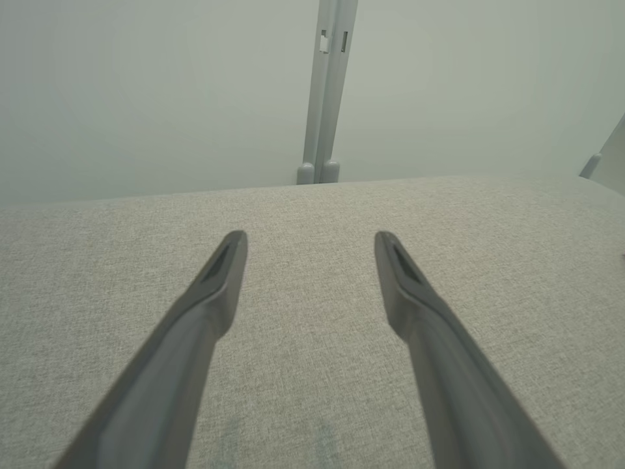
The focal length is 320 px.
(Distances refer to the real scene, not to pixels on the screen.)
Checking: how far is the spot at pixel (235, 439) from the spot at pixel (306, 357)?
Answer:
2.3 in
Checking: how far is the spot at pixel (40, 90) from the spot at pixel (198, 235)?
Answer:
17.0 in
Checking: how far is the spot at pixel (532, 168) from the spot at pixel (23, 359)?
Answer:
46.9 in
between the spot at pixel (198, 235) and the spot at pixel (532, 168) which is further from camera
Answer:
the spot at pixel (532, 168)
What's the z-distance of the spot at pixel (235, 439) from the camera?
Answer:
6.4 in
Are the camera and the spot at pixel (280, 116) more than 10 in apart?
Answer:
yes
